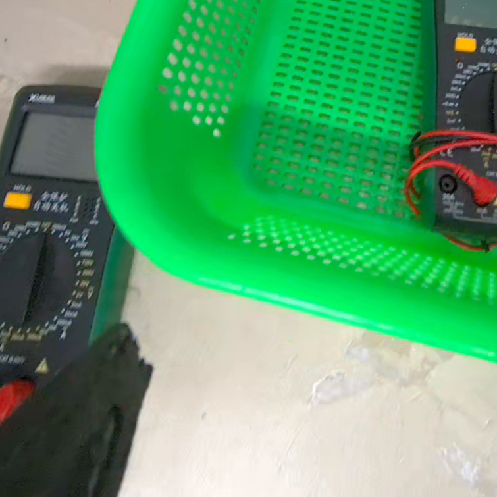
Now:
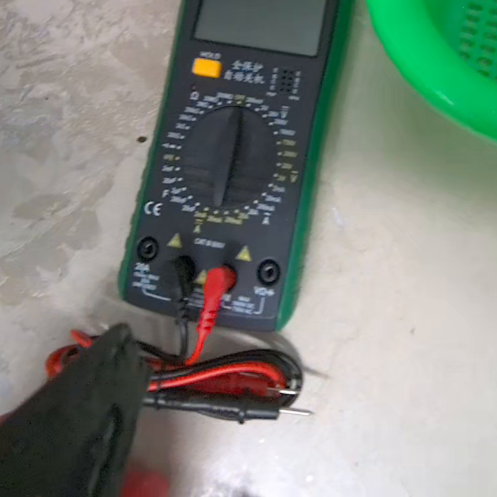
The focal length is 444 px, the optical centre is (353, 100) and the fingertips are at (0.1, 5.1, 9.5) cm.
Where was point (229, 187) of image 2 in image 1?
[32, 307]
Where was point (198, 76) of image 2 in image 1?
[10, 208]
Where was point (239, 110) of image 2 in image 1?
[44, 237]
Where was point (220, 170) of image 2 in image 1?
[25, 292]
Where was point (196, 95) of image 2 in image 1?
[8, 225]
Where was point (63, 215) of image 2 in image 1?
out of view
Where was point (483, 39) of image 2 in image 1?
[272, 151]
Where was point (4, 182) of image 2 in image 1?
out of view
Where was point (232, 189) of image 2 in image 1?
[35, 308]
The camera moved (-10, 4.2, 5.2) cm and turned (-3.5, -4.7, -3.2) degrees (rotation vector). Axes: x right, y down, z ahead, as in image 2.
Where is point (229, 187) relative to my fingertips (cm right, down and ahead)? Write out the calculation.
Match in image 1: (32, 307)
Lens distortion: small
With the camera's turn undone = (32, 307) rotated by (3.5, 4.7, 3.2) degrees = (82, 249)
Parallax in x = 82 − 229 = -147 px
Pixels from centre = 82 − 353 = -271 px
Depth = (focal length × move right − pixels from centre × move ahead) / parallax = (444 × (-10) − (-271) × 5.2) / (-147) = (-4440 − (-1409.2)) / (-147) = -3030.8 / (-147) = 20.6 cm
Right of the camera ≈ -5.8 cm
Down from the camera ≈ 3.7 cm
From the fingertips = (right, down, depth) − fingertips = (-5.8, 3.7, 20.6) − (0.1, 5.1, 9.5) = (-5.9, -1.4, 11.1) cm
Between the fingers? no
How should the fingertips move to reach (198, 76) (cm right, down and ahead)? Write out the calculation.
Match in image 1: (10, 208)
Lens distortion: small
With the camera's turn undone = (10, 208) rotated by (3.5, 4.7, 3.2) degrees = (64, 157)
Parallax in x = 64 − 198 = -134 px
Pixels from centre = 64 − 353 = -289 px
Depth = (focal length × move right − pixels from centre × move ahead) / parallax = (444 × (-10) − (-289) × 5.2) / (-134) = (-4440 − (-1502.8)) / (-134) = -2937.2 / (-134) = 21.9 cm
Right of the camera = (x − centre x) × depth / focal length = (198 − 353) × 21.9 / 444 = -7.6 cm
Down from the camera = (y − centre y) × depth / focal length = (76 − 100) × 21.9 / 444 = -1.2 cm
From the fingertips = (right, down, depth) − fingertips = (-7.6, -1.2, 21.9) − (0.1, 5.1, 9.5) = (-7.7, -6.3, 12.4) cm
Between the fingers? no
